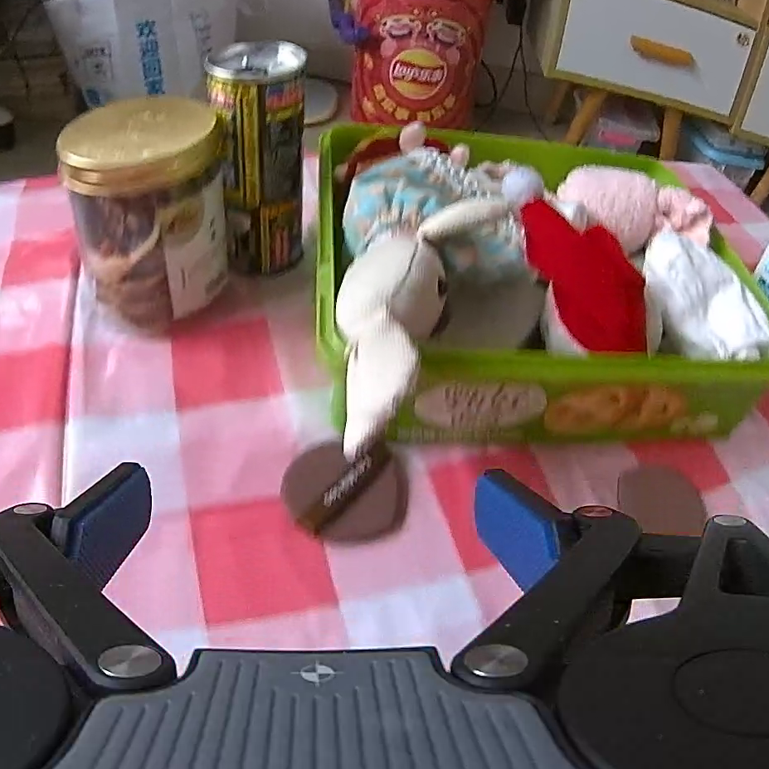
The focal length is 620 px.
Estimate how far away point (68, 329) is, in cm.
33.5
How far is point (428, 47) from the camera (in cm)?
100.7
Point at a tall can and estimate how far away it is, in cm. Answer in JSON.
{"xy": [260, 153], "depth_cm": 31.5}
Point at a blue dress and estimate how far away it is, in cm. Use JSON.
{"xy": [401, 190], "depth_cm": 27.9}
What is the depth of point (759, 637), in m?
0.054
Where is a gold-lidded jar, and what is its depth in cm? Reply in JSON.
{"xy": [147, 206], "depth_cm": 27.9}
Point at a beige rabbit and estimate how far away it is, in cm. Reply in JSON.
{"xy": [393, 289], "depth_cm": 22.5}
